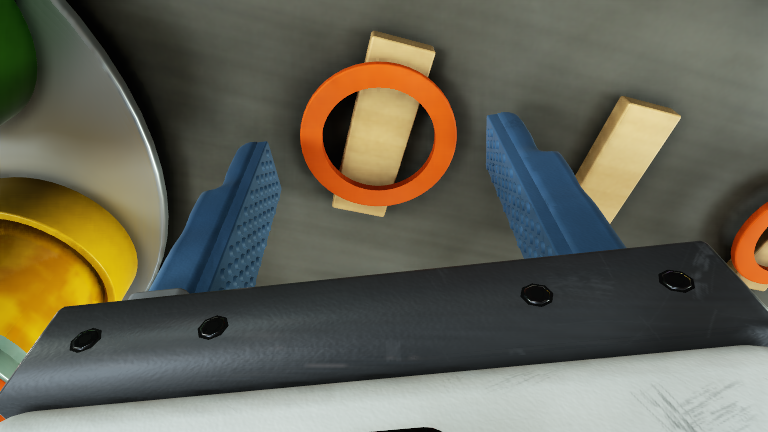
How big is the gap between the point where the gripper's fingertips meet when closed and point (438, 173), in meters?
0.03

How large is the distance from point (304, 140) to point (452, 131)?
0.05 meters

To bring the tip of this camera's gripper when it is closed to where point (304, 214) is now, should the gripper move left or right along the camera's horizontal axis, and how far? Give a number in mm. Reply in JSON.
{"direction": "left", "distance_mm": 33}

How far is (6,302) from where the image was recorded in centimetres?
14.2

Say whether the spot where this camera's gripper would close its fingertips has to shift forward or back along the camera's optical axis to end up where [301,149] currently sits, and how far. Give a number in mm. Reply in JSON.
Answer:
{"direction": "forward", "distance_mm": 21}

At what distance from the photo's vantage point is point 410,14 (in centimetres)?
15.6

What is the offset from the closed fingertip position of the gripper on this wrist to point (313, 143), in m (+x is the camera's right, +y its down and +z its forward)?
(-0.024, -0.005, 0.007)

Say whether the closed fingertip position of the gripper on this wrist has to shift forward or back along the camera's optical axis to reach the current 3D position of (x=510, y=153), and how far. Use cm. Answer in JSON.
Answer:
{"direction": "back", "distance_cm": 3.0}

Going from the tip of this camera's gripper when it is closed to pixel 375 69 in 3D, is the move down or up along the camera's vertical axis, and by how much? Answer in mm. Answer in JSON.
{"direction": "up", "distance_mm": 27}

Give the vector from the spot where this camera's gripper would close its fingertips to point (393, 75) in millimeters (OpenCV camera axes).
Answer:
(5, -25, -7)

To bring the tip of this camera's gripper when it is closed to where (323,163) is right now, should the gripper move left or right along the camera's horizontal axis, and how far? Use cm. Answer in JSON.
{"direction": "left", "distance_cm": 2.1}

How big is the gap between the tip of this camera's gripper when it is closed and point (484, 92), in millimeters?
46

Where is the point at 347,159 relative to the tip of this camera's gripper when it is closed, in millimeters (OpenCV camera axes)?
(-12, 0, 15)

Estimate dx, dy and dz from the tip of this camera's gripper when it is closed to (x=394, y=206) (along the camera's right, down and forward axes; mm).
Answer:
(6, 18, 38)

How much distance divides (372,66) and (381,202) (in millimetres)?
54

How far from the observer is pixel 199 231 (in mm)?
118

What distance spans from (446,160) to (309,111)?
53mm

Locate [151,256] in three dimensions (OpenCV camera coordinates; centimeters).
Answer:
(-9.9, 1.7, 19.8)

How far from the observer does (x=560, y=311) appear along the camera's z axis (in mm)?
68

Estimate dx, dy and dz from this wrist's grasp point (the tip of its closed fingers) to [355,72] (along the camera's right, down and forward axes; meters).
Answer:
(-0.008, -0.026, -0.007)
